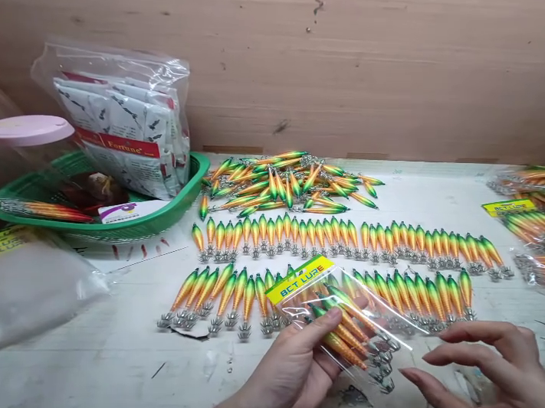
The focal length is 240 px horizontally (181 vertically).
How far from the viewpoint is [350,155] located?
1.720ft

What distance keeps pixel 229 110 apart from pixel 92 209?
0.352 meters

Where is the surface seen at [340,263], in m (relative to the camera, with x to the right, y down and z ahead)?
(0.108, 0.125, 0.359)

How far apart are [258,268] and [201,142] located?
36.2cm

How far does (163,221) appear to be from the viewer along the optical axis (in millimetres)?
415

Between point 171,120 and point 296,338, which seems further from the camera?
point 171,120

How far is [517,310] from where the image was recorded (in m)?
0.281

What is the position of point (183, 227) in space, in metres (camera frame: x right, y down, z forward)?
(-0.156, 0.058, 0.453)

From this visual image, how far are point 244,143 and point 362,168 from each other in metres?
0.267

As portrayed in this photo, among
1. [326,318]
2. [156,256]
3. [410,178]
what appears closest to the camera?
[326,318]

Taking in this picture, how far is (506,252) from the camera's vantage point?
35.0cm

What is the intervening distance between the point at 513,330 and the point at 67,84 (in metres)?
0.617

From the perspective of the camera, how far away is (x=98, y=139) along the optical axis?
43.1 centimetres

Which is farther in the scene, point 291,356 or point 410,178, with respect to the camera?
point 410,178

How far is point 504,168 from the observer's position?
0.506 meters

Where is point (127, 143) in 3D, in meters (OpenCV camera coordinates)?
(-0.218, -0.122, 0.417)

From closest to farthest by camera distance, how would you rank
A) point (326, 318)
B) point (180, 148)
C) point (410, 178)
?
point (326, 318), point (180, 148), point (410, 178)

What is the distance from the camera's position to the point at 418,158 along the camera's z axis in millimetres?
511

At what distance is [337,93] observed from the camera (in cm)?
41.1

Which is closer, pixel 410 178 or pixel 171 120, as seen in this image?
pixel 171 120

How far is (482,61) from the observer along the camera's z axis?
13.32 inches

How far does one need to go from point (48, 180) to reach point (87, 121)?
13.5 centimetres

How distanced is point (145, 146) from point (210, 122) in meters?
0.139
